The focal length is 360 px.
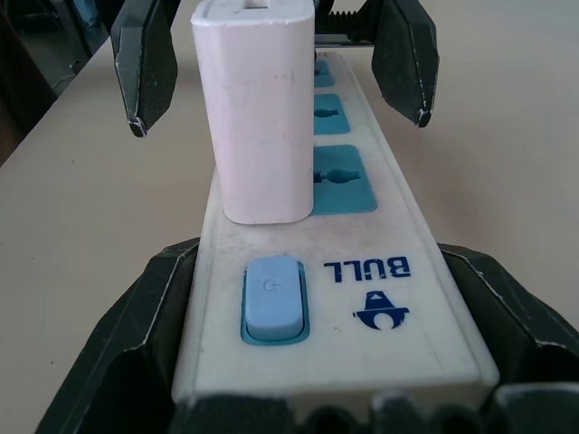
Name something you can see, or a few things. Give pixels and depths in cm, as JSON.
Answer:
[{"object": "blue switch", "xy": [272, 297], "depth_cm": 6.9}]

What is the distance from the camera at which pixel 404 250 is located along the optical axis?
0.079m

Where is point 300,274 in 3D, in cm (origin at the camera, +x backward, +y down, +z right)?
(-7.6, 1.2, 0.3)

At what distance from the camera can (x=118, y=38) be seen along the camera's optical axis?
0.309ft

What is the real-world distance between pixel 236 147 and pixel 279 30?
24 millimetres

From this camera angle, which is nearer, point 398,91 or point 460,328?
point 460,328

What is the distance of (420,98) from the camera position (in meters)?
0.104

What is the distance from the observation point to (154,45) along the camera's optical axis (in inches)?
3.95

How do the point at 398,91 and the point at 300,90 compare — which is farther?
the point at 398,91

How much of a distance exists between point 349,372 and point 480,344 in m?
0.025

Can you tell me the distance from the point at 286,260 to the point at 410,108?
67mm

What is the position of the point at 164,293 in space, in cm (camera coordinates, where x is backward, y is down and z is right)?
(-6.8, 1.5, -2.3)

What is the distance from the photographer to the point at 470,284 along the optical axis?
74 mm

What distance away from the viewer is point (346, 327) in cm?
6.7

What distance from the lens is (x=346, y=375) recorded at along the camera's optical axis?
0.061 m

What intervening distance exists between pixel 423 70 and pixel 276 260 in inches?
2.86

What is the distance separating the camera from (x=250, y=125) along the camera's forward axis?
73mm
